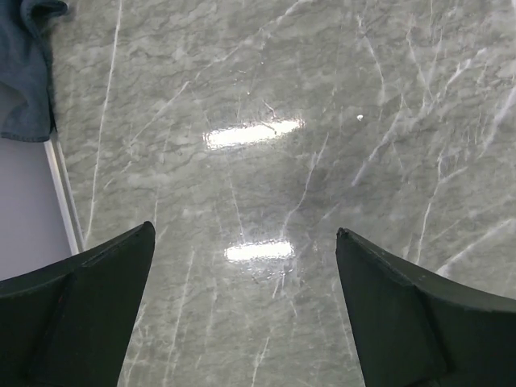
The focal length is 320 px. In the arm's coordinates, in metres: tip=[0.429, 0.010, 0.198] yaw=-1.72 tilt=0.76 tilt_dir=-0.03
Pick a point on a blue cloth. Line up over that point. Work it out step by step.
Blue cloth: pixel (26, 58)
Going straight down, the gripper lands at: (272, 190)
Error right in the image ≈ -0.254 m
Error up in the image ≈ 0.133 m
Image right, in the arm's axes = (cos(yaw), sin(yaw)) = (cos(-1.72), sin(-1.72)) = (-0.149, -0.989)
Image up, in the arm's axes = (-sin(yaw), cos(yaw)) = (0.989, -0.149)
Move = error right × image right + error up × image up = -0.254 × (-0.149, -0.989) + 0.133 × (0.989, -0.149) = (0.169, 0.231) m
Target = tip + move = (0.429, 0.010) + (0.169, 0.231) = (0.598, 0.241) m
Length of the move = √(0.169² + 0.231²) = 0.286 m
Lined up before moving (within 0.02 m)? 0.286 ≥ 0.02, so no
